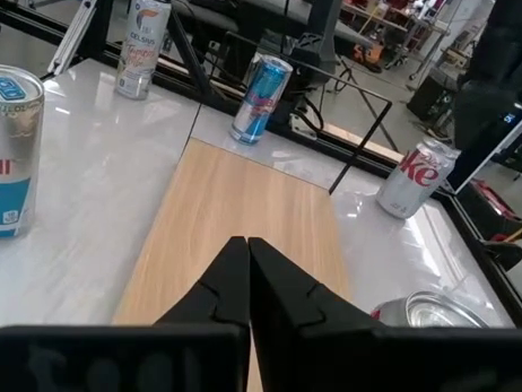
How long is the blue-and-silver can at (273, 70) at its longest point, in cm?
about 14.4 cm
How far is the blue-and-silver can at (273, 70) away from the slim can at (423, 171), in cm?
about 27.4 cm
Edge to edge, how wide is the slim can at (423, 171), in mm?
about 63 mm
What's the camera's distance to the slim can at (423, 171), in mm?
about 554 mm
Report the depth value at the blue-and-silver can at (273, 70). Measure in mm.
about 535 mm
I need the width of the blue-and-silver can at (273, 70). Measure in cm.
about 5.0 cm
